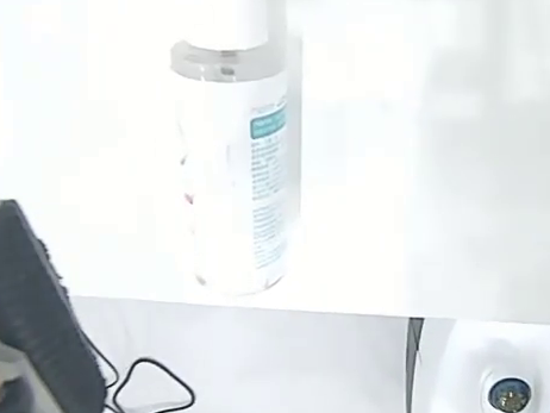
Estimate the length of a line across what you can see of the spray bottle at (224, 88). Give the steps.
True span ≈ 3.7 cm
Edge pixels: (173, 93), (286, 83)
Span in pixels = sqrt((286 - 173)^2 + (93 - 83)^2) = 113 px
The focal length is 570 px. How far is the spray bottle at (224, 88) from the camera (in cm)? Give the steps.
Depth = focal length * true span / span in pixels = 570 * 3.7 / 113 = 18.7 cm
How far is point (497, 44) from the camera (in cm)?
20.4
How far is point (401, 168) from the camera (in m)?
0.23
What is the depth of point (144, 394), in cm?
120.8
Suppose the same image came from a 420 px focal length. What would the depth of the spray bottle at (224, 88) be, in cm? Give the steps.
Depth = focal length * true span / span in pixels = 420 * 3.7 / 113 = 13.8 cm
